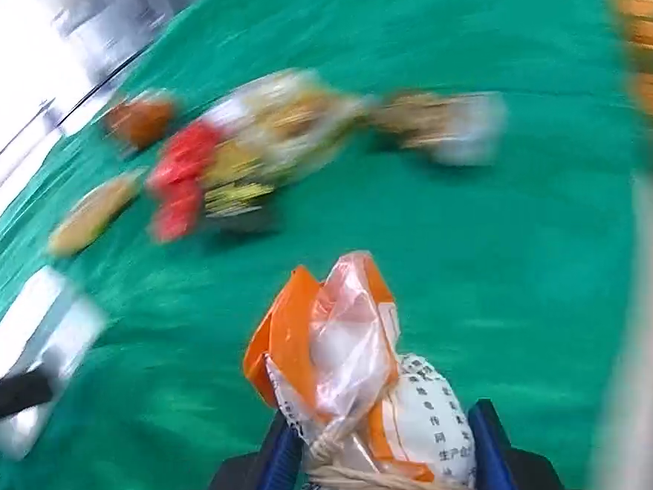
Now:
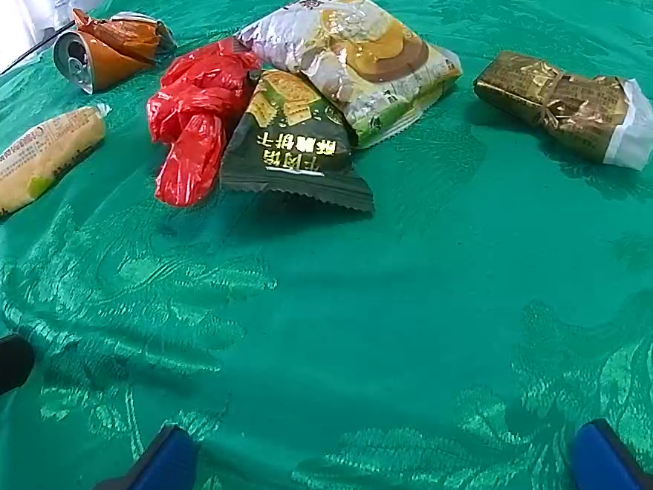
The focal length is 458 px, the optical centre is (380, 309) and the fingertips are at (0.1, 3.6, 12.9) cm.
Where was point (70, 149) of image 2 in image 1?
[116, 203]
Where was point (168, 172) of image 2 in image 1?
[163, 221]
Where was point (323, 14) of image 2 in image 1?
[258, 95]
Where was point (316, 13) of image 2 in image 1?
[256, 94]
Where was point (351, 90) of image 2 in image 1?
[276, 147]
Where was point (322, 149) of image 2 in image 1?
[251, 195]
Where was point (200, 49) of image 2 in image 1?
[191, 126]
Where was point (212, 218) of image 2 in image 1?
[195, 243]
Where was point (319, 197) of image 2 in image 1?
[247, 225]
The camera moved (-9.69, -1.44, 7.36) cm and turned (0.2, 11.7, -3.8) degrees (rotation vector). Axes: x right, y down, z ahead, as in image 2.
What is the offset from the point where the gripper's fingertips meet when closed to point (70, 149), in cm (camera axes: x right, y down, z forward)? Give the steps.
Same point in image 1: (116, 203)
Lens distortion: large, but it has little effect on this depth
Corrected for the turn = (116, 203) rotated by (-0.2, -11.7, 3.8) degrees = (-18, 165)
Shift in x = -18 - 70 = -88 px
Pixels from centre = -18 - 380 = -398 px
Depth = (focal length · move right - pixels from centre · move ahead) / shift = (458 · (-9.69) - (-398) · 7.36) / (-88) = (-4438.02 - (-2929.28)) / (-88) = -1508.74 / (-88) = 17.1 cm
Right of the camera ≈ -14.7 cm
Down from the camera ≈ -7.7 cm
Offset = (right, down, depth) - fingertips = (-14.7, -7.7, 17.1) - (0.1, 3.6, 12.9) = (-14.8, -11.3, 4.2) cm
Is that point where the fingertips would close? no
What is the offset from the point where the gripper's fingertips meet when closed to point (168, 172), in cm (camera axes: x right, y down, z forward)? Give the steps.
Same point in image 1: (163, 221)
Lens distortion: too large to triangulate
Depth by eye ≈ 14.5 cm
Right of the camera ≈ -7.5 cm
Down from the camera ≈ -4.9 cm
Offset = (right, down, depth) - fingertips = (-7.5, -4.9, 14.5) - (0.1, 3.6, 12.9) = (-7.6, -8.5, 1.6) cm
Is that point where the fingertips would close? no
